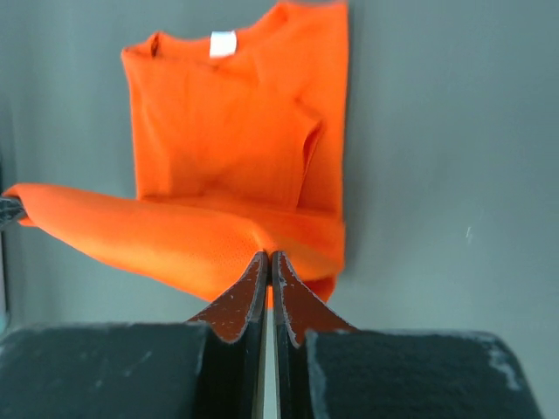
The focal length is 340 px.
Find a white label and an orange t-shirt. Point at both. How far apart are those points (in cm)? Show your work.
White label: at (222, 41), depth ≈ 29.8 cm
Orange t-shirt: at (238, 133), depth ≈ 30.1 cm
Difference across the image ≈ 8.1 cm
Depth difference = 30.1 - 29.8 = 0.3 cm
Straight-line distance = √(difference across the image² + depth difference²) = √(8.1² + 0.3²) = 8.1 cm
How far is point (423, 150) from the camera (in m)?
0.25
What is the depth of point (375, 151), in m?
0.27
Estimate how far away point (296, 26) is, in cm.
26.8
